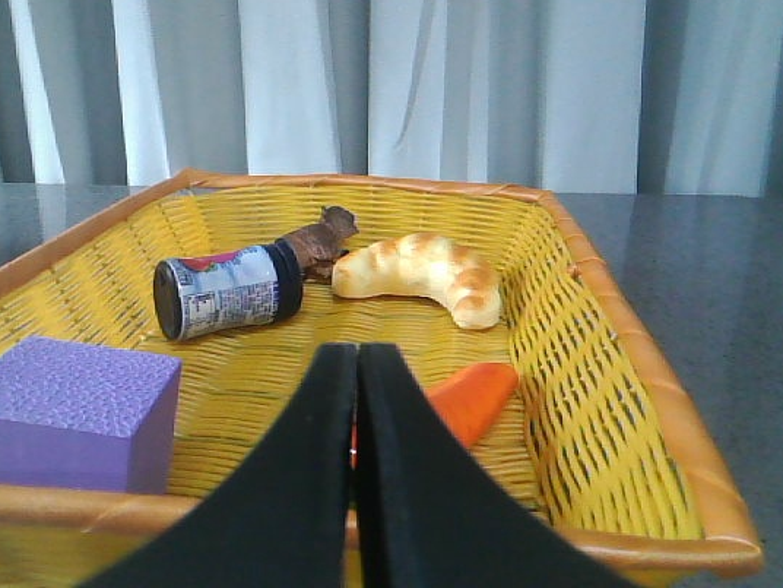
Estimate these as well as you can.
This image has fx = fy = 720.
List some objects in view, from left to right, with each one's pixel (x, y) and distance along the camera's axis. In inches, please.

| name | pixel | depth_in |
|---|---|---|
| black cylindrical can | [193, 297] | 15.5 |
| beige curved pastry | [459, 278] | 17.6 |
| orange carrot | [469, 401] | 12.6 |

